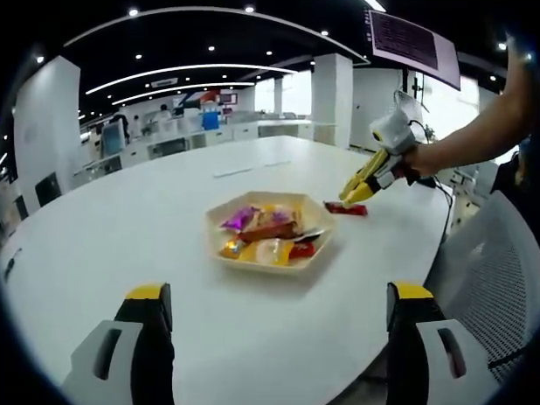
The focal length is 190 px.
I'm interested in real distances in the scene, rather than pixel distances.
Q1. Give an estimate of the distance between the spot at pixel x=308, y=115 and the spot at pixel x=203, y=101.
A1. ~368.6 cm.

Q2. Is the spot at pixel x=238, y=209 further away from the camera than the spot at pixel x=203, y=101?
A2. No.

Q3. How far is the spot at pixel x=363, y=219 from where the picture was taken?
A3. ~34.1 cm.

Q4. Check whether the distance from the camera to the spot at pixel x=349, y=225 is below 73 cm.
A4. Yes.

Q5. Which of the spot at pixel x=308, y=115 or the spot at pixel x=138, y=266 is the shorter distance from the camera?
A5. The spot at pixel x=138, y=266.

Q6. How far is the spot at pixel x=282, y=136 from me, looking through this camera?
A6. ~130.9 cm.

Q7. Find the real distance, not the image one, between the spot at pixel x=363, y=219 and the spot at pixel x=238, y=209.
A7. ~25.2 cm.

